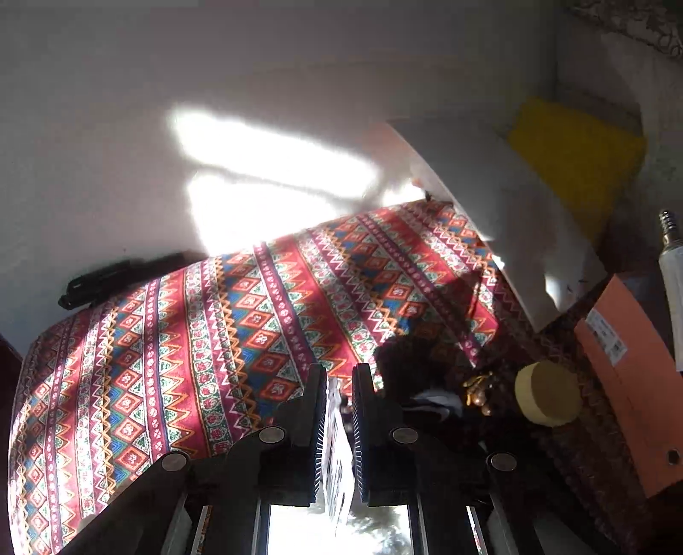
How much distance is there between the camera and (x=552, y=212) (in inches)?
13.72

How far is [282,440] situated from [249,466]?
0.014 m

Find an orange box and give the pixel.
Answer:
(631, 384)

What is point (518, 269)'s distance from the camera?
311 millimetres

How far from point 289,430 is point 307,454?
0.012 m

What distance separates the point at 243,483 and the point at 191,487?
1.6cm

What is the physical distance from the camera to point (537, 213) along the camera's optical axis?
34.5 centimetres

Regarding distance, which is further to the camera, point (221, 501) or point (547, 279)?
point (547, 279)

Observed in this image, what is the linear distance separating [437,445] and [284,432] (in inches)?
1.90

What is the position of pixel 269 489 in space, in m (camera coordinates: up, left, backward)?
(-0.060, 0.021, -0.060)

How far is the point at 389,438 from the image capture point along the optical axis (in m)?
0.075

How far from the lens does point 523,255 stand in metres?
0.317

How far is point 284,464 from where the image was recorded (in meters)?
0.068

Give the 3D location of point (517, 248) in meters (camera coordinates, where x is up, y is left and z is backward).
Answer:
(0.046, -0.247, -0.320)

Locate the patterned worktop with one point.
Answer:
(213, 341)

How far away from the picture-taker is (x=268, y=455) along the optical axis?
2.72 inches

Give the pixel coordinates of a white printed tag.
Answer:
(337, 461)

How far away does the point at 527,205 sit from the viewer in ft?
1.143

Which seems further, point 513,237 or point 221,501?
point 513,237
